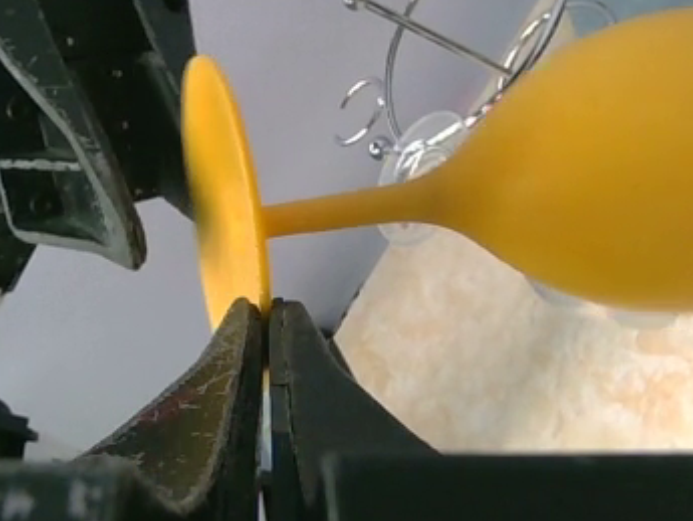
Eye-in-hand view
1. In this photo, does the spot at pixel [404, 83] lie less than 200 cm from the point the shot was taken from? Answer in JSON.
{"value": true}
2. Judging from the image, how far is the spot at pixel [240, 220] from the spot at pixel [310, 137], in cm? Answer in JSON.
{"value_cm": 68.6}
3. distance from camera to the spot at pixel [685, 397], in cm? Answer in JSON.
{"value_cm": 53.2}
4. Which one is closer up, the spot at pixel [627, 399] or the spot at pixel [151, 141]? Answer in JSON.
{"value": "spot at pixel [151, 141]"}
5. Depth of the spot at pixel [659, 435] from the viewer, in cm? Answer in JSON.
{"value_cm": 53.9}
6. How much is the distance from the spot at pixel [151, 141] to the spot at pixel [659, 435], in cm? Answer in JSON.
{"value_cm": 43.4}
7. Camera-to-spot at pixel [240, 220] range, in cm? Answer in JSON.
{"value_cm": 15.5}
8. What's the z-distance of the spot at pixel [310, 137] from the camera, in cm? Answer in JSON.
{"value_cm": 83.1}
